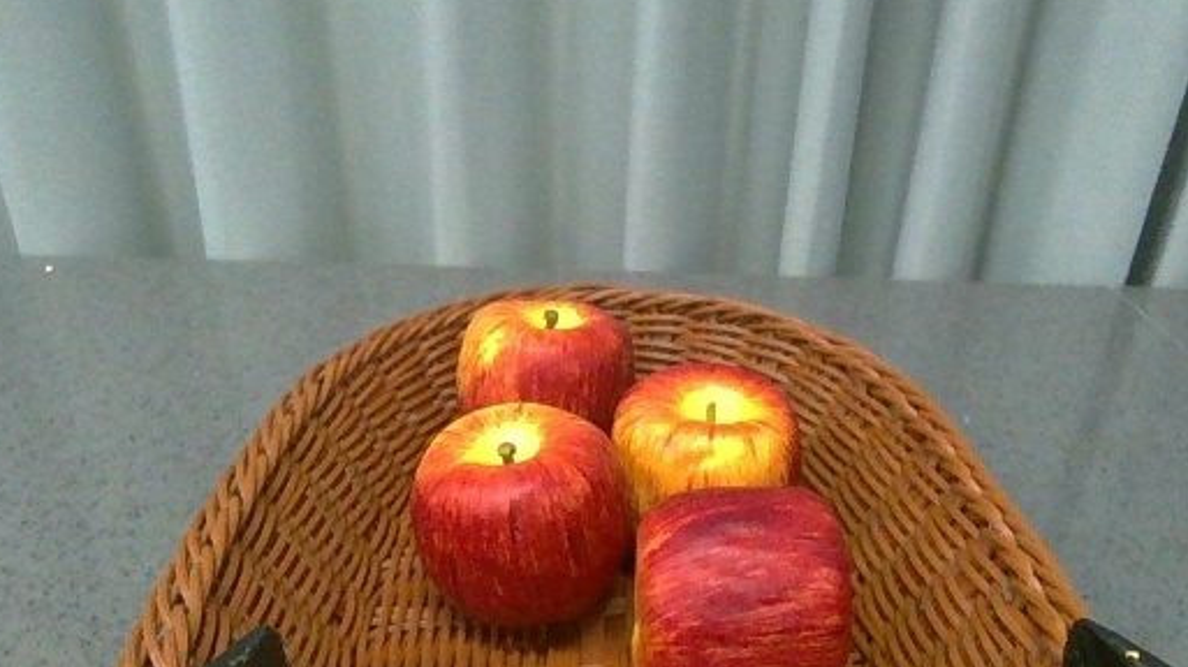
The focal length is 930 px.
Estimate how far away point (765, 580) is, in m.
0.245
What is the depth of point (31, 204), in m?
0.640
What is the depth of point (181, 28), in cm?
58.0
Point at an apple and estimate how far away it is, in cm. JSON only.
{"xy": [744, 591], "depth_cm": 24.5}
